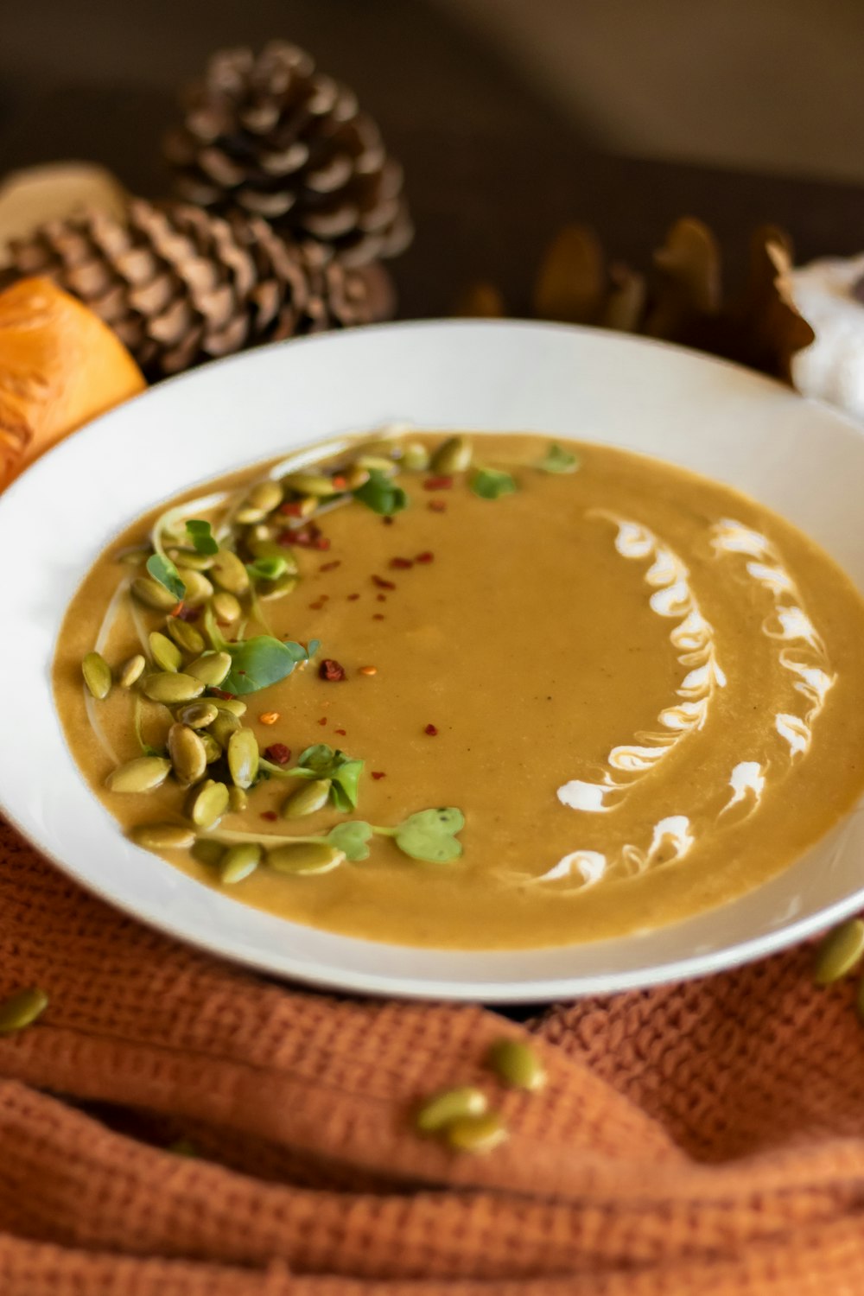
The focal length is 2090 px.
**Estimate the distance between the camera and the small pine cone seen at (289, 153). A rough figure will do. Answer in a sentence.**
The distance between the lens and the small pine cone seen at (289, 153) is 517 millimeters.

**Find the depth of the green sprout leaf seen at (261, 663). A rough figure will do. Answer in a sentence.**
The distance from the camera to the green sprout leaf seen at (261, 663) is 398 millimeters.

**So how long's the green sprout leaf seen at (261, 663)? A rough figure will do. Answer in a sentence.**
Taking its longest dimension, the green sprout leaf seen at (261, 663) measures about 17 millimeters.

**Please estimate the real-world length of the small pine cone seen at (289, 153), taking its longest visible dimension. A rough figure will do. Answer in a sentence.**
At full length, the small pine cone seen at (289, 153) measures close to 67 millimeters.

